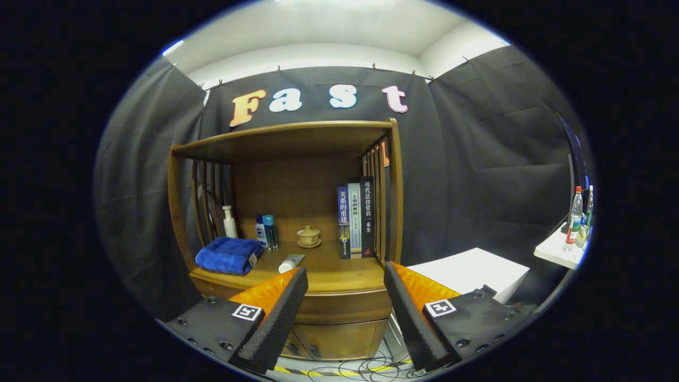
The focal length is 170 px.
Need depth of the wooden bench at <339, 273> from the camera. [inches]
Around 16.3 in
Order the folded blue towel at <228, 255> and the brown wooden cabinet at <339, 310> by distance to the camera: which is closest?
The brown wooden cabinet
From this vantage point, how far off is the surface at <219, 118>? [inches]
Around 36.0 in
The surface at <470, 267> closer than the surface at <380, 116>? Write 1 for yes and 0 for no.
1
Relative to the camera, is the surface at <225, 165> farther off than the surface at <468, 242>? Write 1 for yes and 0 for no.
0
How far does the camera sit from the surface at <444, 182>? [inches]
Around 41.4 in
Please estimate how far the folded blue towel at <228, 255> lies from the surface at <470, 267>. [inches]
Around 33.8 in
